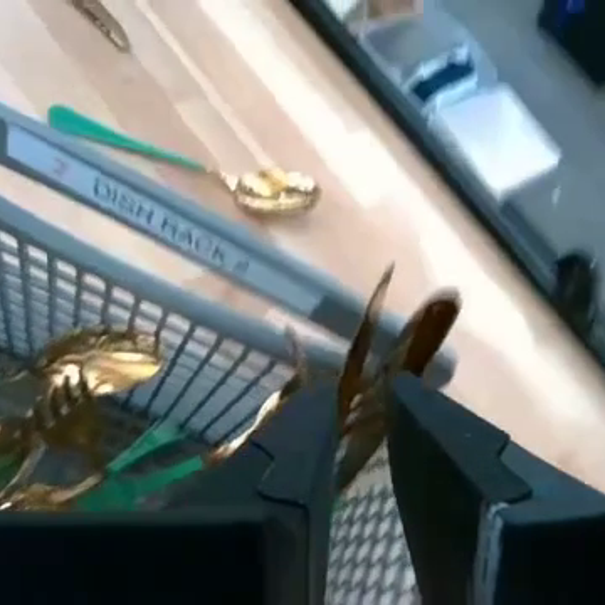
**Question:** Were the wrist camera rolled upside down about its lens axis, would the spoon near (273, 192) show up to the right or left of the green handle near (153, 152)?
**Answer:** left

**Question:** Placing a thin print of this photo face down on a lightbox and looking down through the paper, which side would the green handle near (153, 152) appear on: right or left?
**Answer:** right

**Question:** Seen from the wrist camera, if the arm fetches the spoon near (273, 192) and brings it back to the gripper's starting point, is the trip out a move to the left?
**Answer:** yes

